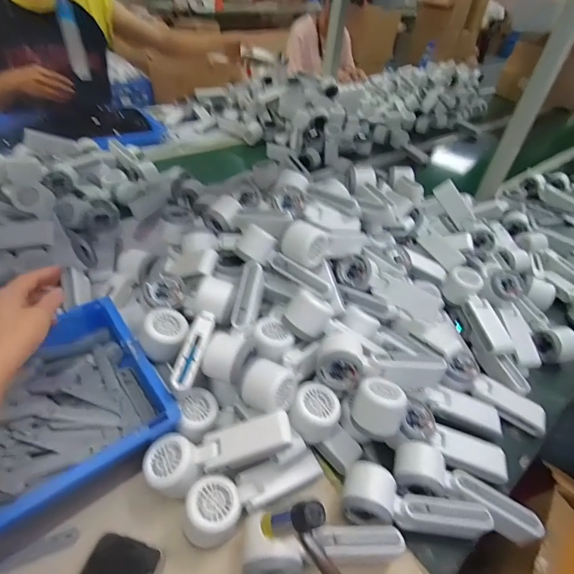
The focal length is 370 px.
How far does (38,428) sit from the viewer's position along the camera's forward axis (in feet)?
1.339

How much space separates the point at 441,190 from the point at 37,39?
1.259 meters

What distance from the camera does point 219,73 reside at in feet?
6.271

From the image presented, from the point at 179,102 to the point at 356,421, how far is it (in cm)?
133.7

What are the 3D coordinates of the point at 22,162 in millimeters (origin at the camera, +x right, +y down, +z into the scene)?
(-541, -255, 763)

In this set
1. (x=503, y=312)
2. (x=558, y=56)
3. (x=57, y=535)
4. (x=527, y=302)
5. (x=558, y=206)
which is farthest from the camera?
(x=558, y=206)

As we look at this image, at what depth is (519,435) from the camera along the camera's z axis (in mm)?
540

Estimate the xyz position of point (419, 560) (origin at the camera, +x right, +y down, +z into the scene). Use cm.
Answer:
(14.8, 30.7, 41.0)

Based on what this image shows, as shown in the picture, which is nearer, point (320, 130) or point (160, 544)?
point (160, 544)

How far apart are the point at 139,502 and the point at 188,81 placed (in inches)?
82.90

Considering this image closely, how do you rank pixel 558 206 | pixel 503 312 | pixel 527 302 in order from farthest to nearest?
pixel 558 206 > pixel 527 302 > pixel 503 312

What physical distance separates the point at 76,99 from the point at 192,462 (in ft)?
3.946

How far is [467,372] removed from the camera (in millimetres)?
556

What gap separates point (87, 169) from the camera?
0.872 metres

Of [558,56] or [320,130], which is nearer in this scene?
[558,56]

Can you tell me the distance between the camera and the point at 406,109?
149.8cm

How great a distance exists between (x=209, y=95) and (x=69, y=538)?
139.5 cm

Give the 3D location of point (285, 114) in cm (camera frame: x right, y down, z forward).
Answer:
(-0.5, -57.1, 122.9)

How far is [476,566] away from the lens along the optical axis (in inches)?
27.08

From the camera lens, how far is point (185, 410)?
45.5 cm

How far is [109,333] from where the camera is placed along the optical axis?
1.681ft

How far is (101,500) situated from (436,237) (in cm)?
68.7

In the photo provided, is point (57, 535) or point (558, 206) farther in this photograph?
point (558, 206)
